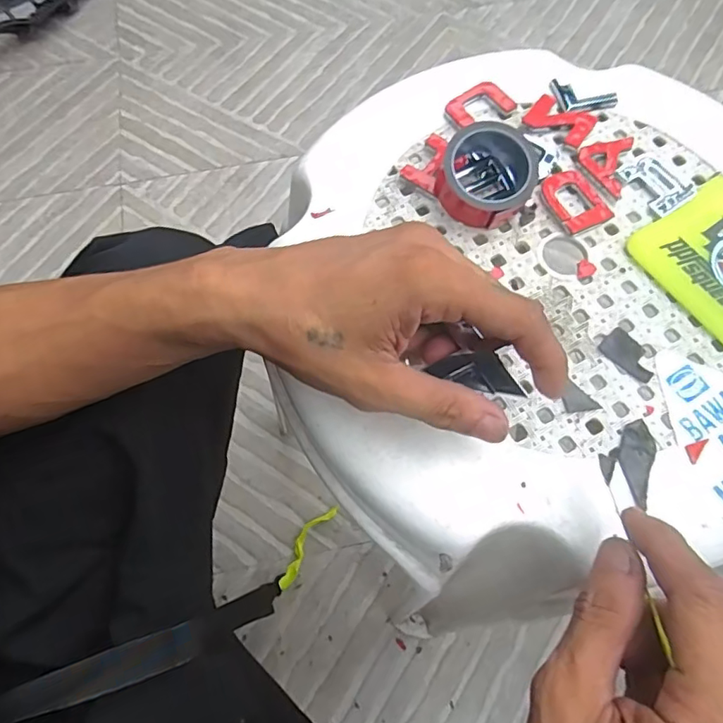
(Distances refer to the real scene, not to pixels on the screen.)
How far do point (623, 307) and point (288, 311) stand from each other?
0.578ft

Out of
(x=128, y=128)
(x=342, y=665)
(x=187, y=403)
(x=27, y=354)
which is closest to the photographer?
(x=27, y=354)

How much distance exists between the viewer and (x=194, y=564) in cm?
35.9

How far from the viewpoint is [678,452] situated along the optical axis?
248mm

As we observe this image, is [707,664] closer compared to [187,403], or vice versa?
[707,664]

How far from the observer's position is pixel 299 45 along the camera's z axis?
96.4 cm

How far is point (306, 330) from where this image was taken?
20.6 cm

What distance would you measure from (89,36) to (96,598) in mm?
1025

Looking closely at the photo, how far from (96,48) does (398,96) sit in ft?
2.880

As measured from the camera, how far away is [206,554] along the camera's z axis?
1.186 ft

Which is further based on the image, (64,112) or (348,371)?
(64,112)

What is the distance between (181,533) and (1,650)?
117 millimetres

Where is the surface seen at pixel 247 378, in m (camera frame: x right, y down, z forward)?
(-0.152, 0.023, 0.722)

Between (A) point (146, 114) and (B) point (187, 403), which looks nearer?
(B) point (187, 403)

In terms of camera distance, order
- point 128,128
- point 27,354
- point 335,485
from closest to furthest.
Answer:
point 27,354, point 335,485, point 128,128

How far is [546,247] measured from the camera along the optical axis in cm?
29.1

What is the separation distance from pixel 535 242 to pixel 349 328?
14.1 cm

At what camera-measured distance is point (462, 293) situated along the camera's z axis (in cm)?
19.9

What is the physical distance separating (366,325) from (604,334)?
137mm

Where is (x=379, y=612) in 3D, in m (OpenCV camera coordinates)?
(0.021, 0.287, 0.619)

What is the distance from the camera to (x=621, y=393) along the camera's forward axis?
0.259 meters

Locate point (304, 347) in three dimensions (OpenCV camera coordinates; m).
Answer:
(-0.022, -0.005, 0.209)

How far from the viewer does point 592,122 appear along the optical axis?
1.043 feet
